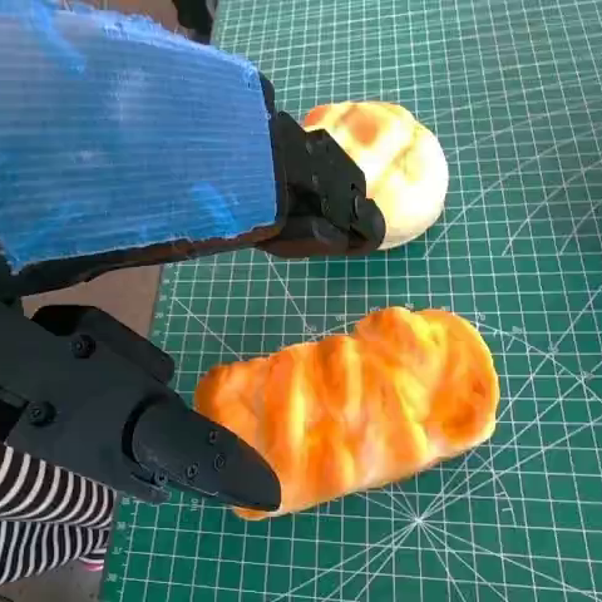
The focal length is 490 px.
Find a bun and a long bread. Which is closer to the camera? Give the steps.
Bun: at (383, 169), depth: about 21.2 cm
Long bread: at (361, 406), depth: about 15.2 cm
Comparison: 15.2 < 21.2
Closer: long bread
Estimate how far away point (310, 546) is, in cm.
18.9
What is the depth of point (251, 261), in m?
0.251
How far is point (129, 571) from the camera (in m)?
0.197
